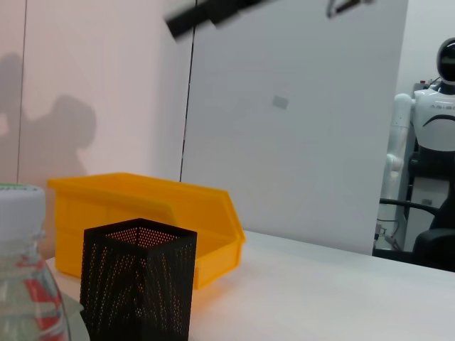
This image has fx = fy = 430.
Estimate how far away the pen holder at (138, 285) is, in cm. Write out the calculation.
Actual size ≈ 9.6 cm
Edge pixels: (81, 277), (193, 283)
Apparent size = √((193 − 81)² + (283 − 277)²) = 112 px
Distance = focal length × actual size / apparent size = 430 × 9.6 / 112 = 36.9 cm
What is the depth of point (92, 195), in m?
0.496
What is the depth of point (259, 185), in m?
0.853
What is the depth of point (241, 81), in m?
0.846
